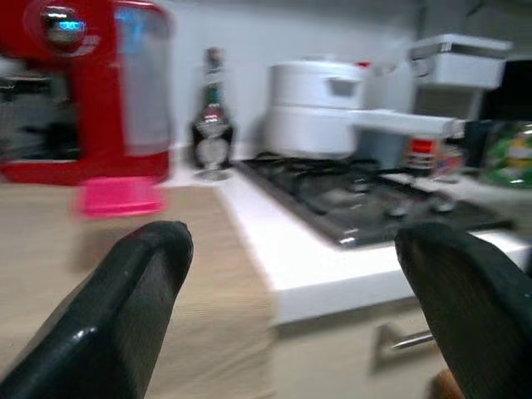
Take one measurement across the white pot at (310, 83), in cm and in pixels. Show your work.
Physical size ≈ 17.3 cm
Opposite edges: (270, 81), (362, 86)
Size in the image = √((362 - 270)² + (86 - 81)²) = 92 px
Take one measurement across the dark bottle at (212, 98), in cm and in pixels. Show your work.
Physical size ≈ 24.0 cm
Opposite edges: (212, 47), (212, 167)
Size in the image = 167 - 47 = 120 px
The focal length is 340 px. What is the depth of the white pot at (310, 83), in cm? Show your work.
Depth = focal length × physical size / size in the image = 340 × 17.3 / 92 = 63.9 cm
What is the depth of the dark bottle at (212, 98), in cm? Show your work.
Depth = focal length × physical size / size in the image = 340 × 24.0 / 120 = 68.0 cm
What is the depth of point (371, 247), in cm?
37.2
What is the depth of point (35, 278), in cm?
27.1
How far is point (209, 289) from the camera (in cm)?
27.2
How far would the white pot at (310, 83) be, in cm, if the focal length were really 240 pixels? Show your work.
Depth = focal length × physical size / size in the image = 240 × 17.3 / 92 = 45.1 cm
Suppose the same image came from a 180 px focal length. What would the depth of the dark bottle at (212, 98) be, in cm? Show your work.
Depth = focal length × physical size / size in the image = 180 × 24.0 / 120 = 36.0 cm
